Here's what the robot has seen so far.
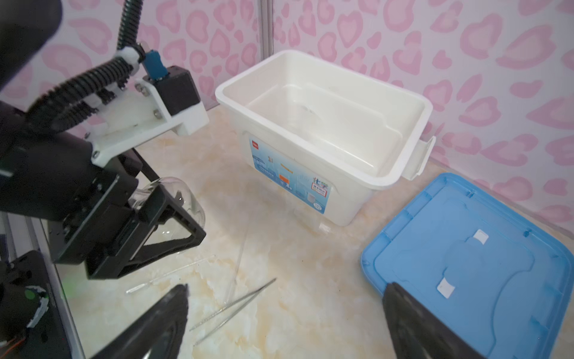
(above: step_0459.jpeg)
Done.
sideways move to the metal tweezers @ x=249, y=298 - Left: 55mm.
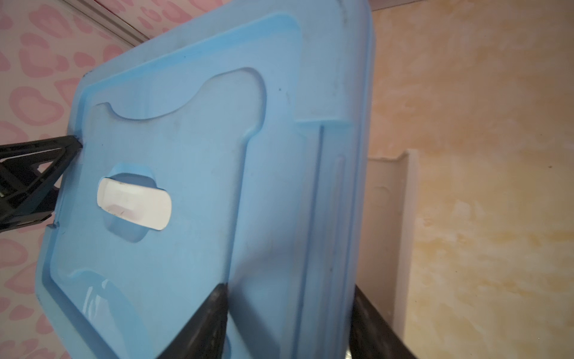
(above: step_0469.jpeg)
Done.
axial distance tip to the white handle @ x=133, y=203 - 60mm.
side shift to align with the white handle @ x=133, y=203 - Left: 106mm.
